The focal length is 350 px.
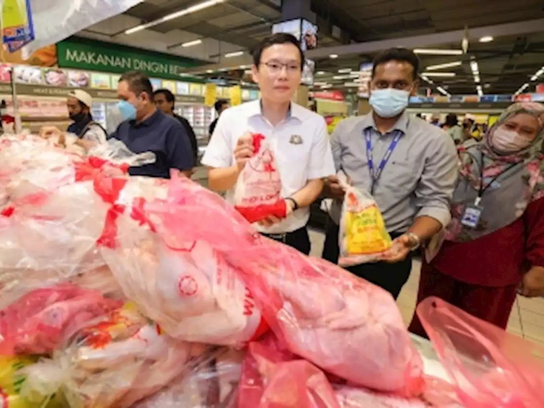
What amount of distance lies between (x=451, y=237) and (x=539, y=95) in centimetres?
881

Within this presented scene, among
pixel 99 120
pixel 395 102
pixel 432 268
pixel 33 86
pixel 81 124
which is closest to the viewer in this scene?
pixel 395 102

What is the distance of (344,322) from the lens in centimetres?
60

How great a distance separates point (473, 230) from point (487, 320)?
0.46 metres

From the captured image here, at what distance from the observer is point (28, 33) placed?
1.37m

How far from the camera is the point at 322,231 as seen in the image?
546cm

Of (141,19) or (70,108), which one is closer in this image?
(70,108)

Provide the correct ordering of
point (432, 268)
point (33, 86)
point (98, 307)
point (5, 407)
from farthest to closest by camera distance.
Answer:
1. point (33, 86)
2. point (432, 268)
3. point (98, 307)
4. point (5, 407)

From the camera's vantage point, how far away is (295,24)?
6941mm

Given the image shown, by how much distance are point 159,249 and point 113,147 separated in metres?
0.85

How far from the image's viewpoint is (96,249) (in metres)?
0.67

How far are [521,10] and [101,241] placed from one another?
29.5 ft

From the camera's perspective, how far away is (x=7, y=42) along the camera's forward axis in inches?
59.8

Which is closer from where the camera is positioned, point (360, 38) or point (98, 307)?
point (98, 307)

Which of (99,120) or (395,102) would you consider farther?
(99,120)

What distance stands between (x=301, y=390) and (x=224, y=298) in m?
0.18

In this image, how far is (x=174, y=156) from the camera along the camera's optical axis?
2.47m

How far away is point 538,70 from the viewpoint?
43.3 feet

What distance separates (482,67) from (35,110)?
1411 centimetres

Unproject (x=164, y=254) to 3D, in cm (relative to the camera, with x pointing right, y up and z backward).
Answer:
(-17, -8, -56)

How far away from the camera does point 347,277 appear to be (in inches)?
29.3

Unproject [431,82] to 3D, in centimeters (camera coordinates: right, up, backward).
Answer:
(754, 577, -1694)

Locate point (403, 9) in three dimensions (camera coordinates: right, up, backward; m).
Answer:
(2.88, 4.24, -7.79)
